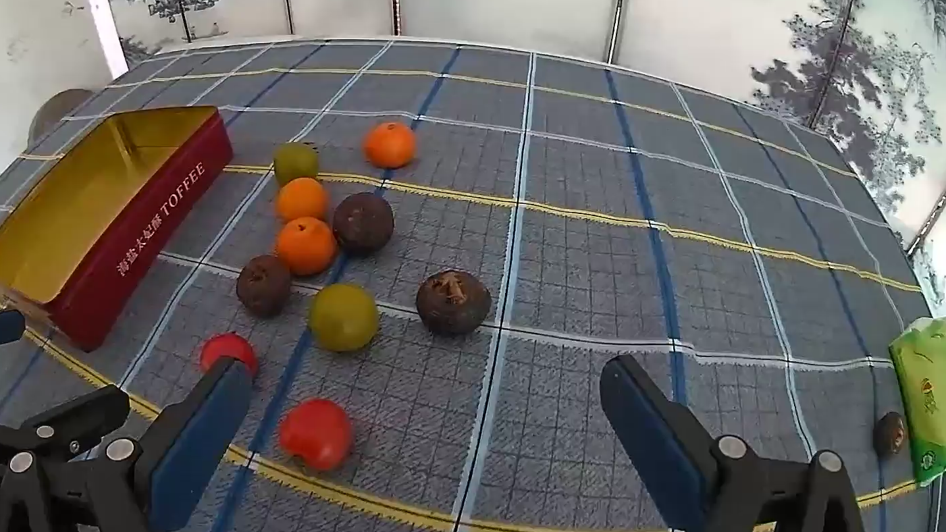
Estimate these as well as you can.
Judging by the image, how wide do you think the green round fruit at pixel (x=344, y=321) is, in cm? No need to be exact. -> 4 cm.
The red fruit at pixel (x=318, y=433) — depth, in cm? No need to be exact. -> 16 cm.
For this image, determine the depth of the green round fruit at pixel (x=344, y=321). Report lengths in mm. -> 200 mm.
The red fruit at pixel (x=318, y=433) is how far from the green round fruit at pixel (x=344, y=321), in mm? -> 59 mm.
